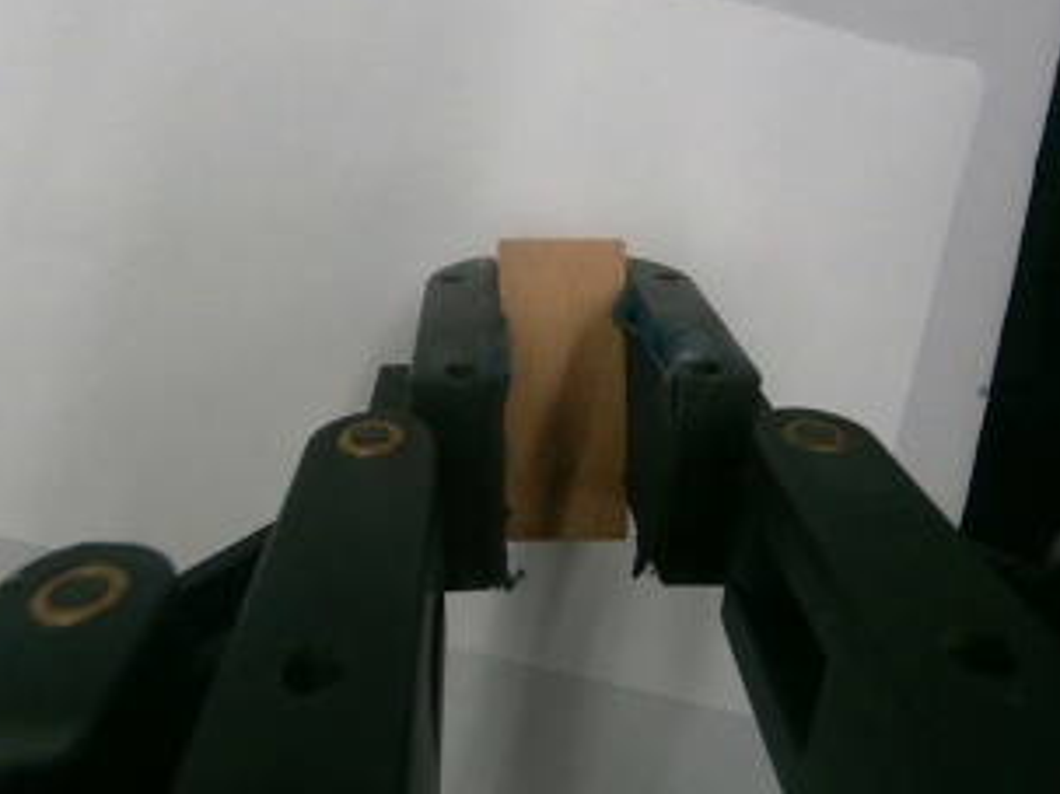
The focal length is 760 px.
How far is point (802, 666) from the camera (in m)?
0.07
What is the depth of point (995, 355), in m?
0.12
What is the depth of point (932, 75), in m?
0.12
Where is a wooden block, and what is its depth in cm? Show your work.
Position in the image: (561, 278)
Edge pixels: (563, 243), (563, 536)
Size in the image = 536 − 243 = 293 px
Physical size ≈ 3.9 cm
Depth = focal length × physical size / size in the image = 760 × 3.9 / 293 = 10.1 cm
